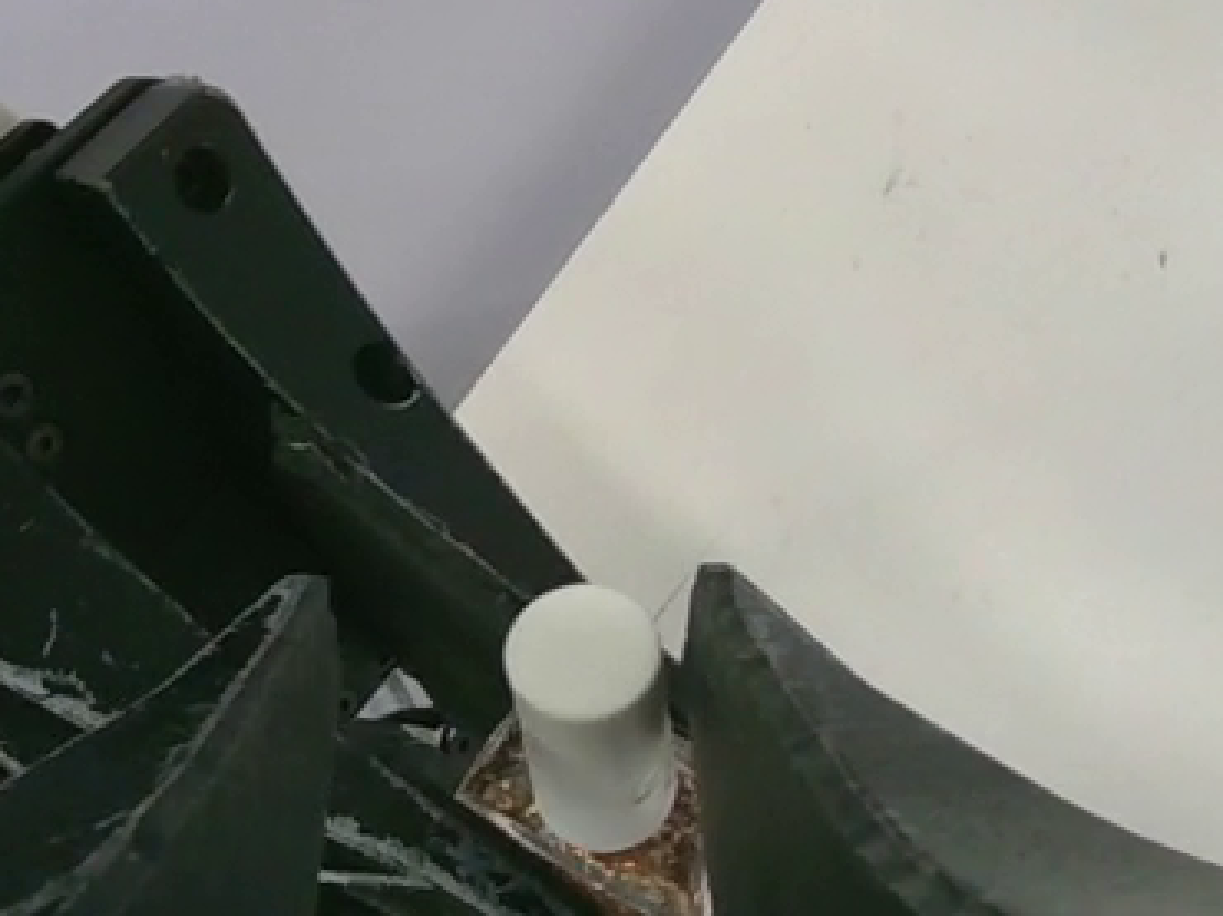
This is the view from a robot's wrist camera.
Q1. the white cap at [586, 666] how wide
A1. 0.6 inches

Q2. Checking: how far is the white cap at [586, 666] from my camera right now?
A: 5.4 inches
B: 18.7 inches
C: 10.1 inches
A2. A

